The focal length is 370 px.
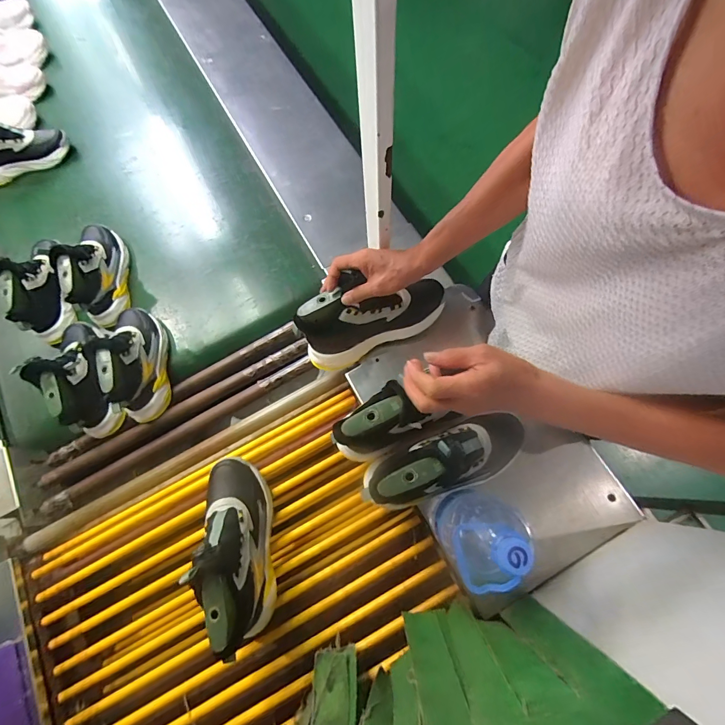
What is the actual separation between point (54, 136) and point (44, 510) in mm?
890

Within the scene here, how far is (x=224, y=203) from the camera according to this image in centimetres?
94.1

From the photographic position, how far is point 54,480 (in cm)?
73.3

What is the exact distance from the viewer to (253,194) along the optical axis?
0.934 metres

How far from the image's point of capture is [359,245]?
859 mm

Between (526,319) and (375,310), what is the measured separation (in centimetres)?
22.7

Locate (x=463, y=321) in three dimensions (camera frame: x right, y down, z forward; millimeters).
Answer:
(193, -78, 705)

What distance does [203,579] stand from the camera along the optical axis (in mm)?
484

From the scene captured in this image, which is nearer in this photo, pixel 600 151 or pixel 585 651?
pixel 600 151

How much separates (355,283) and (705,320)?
40.7 cm

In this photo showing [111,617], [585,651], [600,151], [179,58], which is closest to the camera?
[600,151]

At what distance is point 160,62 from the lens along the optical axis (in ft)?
3.440

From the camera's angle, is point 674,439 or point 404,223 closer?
point 674,439

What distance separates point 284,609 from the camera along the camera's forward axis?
23.66 inches

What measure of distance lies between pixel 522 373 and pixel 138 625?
2.311 feet

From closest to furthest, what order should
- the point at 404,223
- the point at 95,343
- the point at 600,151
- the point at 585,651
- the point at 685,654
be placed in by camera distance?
the point at 600,151 → the point at 685,654 → the point at 585,651 → the point at 95,343 → the point at 404,223

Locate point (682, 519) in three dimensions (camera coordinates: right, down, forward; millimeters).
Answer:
(795, 390, 917)

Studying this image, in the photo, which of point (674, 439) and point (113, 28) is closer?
point (674, 439)

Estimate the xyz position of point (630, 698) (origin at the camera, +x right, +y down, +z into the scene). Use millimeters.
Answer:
(222, 279, 306)

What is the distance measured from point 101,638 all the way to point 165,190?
962mm

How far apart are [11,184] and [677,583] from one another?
1.530 meters

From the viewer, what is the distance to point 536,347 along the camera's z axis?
489mm

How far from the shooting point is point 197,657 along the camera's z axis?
1.964 feet
